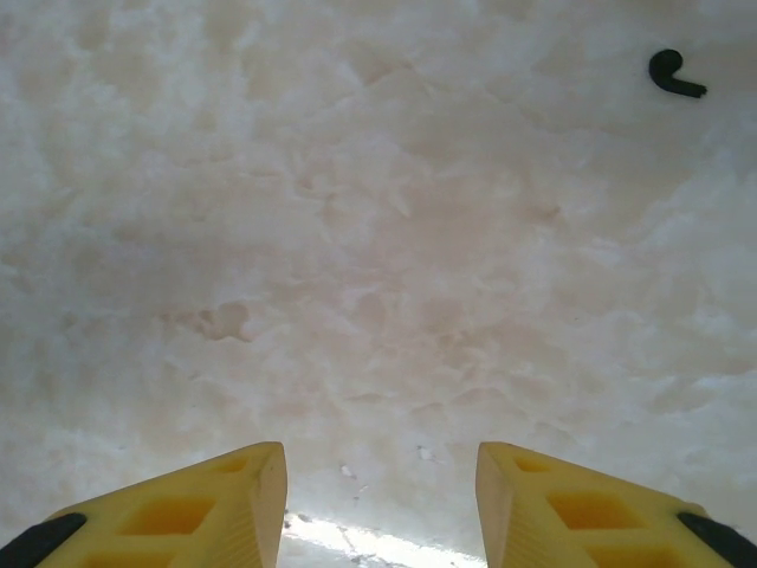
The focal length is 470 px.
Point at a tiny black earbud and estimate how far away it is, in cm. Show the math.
Pixel: (666, 62)
Opposite edges: (656, 54), (689, 96)
Apparent span = sqrt((689 - 656)^2 + (96 - 54)^2) = 53 px
True span ≈ 2.8 cm
Distance from the camera = focal length * true span / apparent span = 470 * 2.8 / 53 = 24.8 cm
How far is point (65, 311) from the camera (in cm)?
36.9
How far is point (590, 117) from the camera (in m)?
0.255
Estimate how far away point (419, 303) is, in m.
0.278
